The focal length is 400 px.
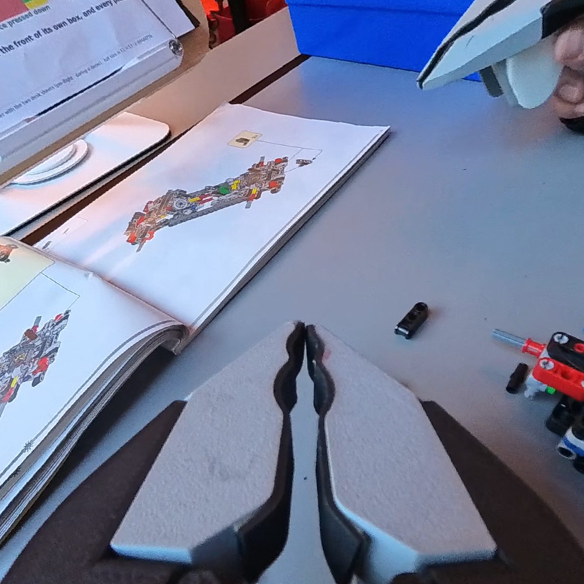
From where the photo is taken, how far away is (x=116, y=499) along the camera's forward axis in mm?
68

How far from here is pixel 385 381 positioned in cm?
9.8

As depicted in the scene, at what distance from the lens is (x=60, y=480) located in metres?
0.19

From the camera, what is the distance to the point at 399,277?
9.89 inches

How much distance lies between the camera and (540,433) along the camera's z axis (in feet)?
0.54

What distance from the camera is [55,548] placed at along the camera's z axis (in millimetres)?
60

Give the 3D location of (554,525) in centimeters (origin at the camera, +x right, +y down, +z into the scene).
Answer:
(4.4, 4.0, 6.0)

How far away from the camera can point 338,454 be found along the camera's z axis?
0.08 m

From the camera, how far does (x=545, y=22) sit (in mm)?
242

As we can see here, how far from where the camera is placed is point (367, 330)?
0.23 m
